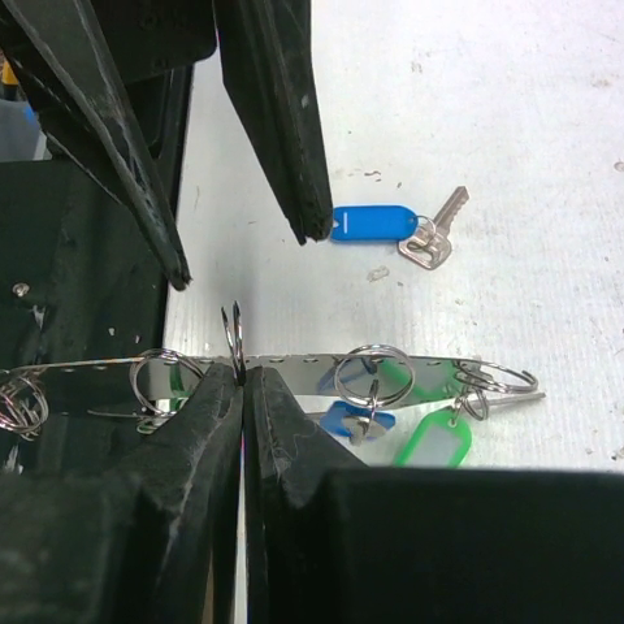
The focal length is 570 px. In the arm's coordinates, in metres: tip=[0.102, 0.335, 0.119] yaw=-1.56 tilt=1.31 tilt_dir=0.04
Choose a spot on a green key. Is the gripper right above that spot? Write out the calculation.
Green key: at (436, 440)
Spot straight below the gripper: (276, 461)
Gap right in the picture ≈ 0.072 m
Gap up in the picture ≈ 0.007 m
Picture right, in the arm's axes = (cos(yaw), sin(yaw)) = (cos(-1.56), sin(-1.56)) = (0.011, -1.000)
Picture up, in the arm's axes = (-sin(yaw), cos(yaw)) = (1.000, 0.011)
Move = gap right · picture right + gap up · picture up = 0.072 · (0.011, -1.000) + 0.007 · (1.000, 0.011) = (0.008, -0.072) m
Target = tip + move = (0.102, 0.335) + (0.008, -0.072) = (0.110, 0.263) m
Length of the move = √(0.008² + (-0.072)²) = 0.072 m
Lined up (within 0.02 m)? 0.072 ≥ 0.02, so no
